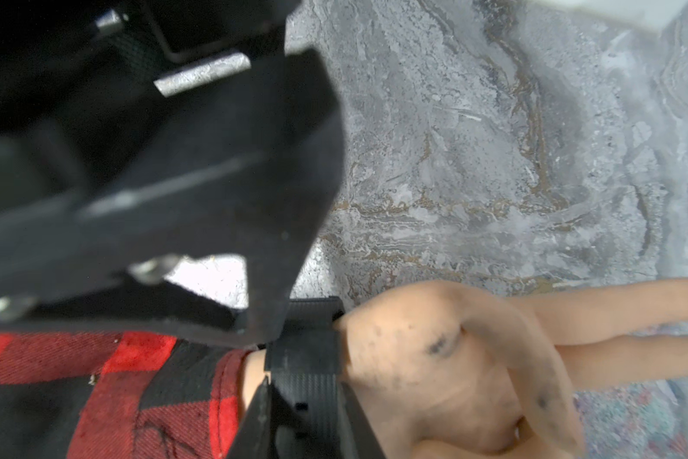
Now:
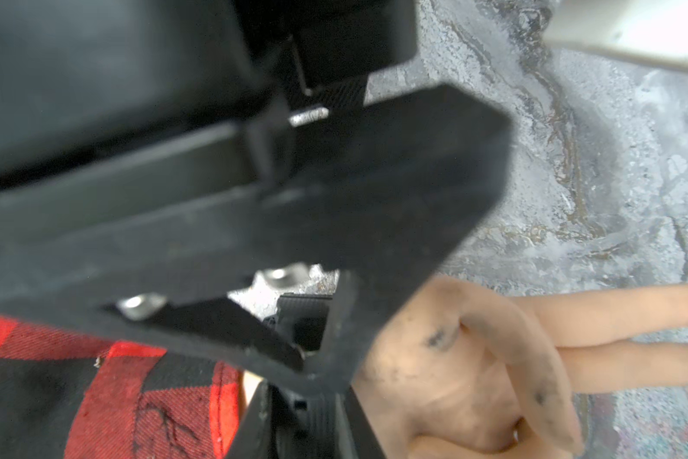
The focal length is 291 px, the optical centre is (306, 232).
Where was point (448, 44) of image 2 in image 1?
[410, 14]
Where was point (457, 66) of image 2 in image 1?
[419, 37]
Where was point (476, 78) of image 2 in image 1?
[439, 49]
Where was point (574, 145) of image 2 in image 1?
[538, 116]
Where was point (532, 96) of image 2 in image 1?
[497, 66]
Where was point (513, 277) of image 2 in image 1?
[476, 253]
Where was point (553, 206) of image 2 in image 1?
[517, 179]
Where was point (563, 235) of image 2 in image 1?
[527, 208]
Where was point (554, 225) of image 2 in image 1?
[517, 199]
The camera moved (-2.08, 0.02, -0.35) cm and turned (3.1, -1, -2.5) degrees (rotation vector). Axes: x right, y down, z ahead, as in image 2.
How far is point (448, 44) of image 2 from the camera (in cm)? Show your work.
Match in image 1: (410, 14)
Lens distortion: small, but non-square pixels can throw off triangulation
Estimated depth ≈ 19.7 cm
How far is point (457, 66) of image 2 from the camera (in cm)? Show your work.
Match in image 1: (419, 37)
Lens distortion: small, but non-square pixels can throw off triangulation
Estimated depth ≈ 19.5 cm
